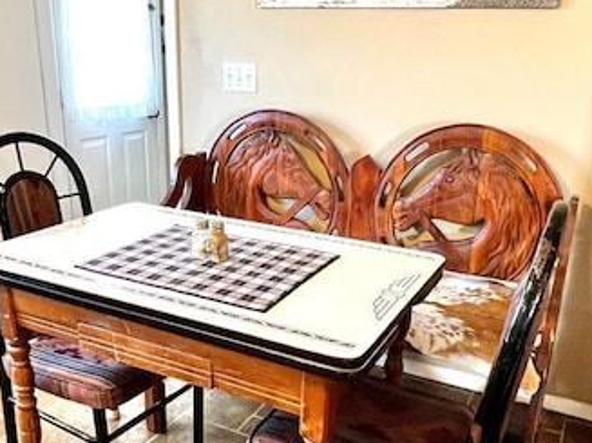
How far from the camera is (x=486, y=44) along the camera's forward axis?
219 cm

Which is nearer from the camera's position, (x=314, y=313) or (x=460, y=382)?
(x=314, y=313)

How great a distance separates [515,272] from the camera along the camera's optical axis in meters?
2.21

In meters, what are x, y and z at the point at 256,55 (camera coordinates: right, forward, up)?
(-0.17, 2.57, 0.69)

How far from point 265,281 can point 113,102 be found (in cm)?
267

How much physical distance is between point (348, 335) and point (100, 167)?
2.90m

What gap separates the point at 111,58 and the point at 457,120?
88.8 inches

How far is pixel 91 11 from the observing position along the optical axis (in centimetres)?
347

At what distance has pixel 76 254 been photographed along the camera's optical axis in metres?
1.53

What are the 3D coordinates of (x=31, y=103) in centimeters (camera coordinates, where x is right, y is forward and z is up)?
(-133, 304, 58)

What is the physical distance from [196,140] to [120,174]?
4.10 ft

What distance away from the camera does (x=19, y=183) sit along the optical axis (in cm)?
178

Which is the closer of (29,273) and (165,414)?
(29,273)

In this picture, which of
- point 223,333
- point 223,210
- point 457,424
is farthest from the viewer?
point 223,210

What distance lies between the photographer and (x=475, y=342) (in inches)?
71.4

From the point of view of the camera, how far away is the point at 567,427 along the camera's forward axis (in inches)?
88.3

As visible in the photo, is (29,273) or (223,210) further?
(223,210)

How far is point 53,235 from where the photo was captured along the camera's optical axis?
5.50 feet

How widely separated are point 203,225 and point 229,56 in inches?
49.5

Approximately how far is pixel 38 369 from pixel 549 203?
1736 millimetres

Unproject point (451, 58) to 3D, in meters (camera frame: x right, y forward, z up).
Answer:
(0.57, 2.25, 0.59)

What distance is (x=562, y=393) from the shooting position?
233 centimetres

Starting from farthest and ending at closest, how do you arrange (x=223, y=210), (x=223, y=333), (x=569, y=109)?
(x=223, y=210) → (x=569, y=109) → (x=223, y=333)
